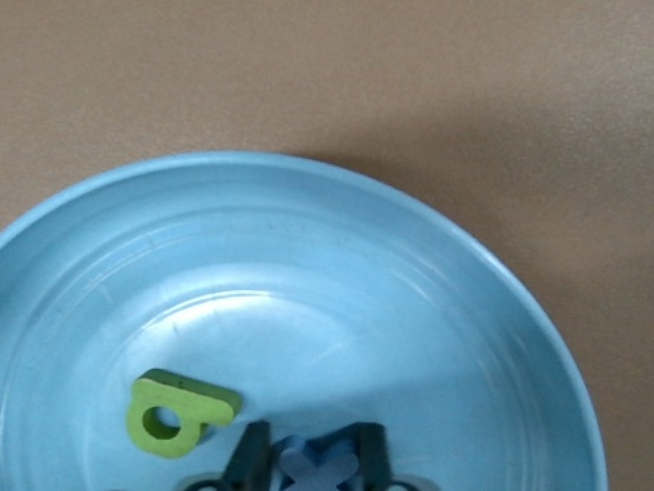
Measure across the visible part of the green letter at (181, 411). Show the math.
True size ≈ 2.6 cm
Edge pixels: (168, 458), (191, 380)
Size in pixels = √((191 − 168)² + (458 − 380)²) = 81 px
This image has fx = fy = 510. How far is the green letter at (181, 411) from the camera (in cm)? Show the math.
Depth = focal length × true size ÷ size in pixels = 510 × 2.6 ÷ 81 = 16.4 cm
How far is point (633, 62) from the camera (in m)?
0.141
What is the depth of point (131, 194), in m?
0.135
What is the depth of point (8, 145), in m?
0.155
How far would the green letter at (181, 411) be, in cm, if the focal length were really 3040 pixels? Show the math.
Depth = focal length × true size ÷ size in pixels = 3040 × 2.6 ÷ 81 = 97.6 cm
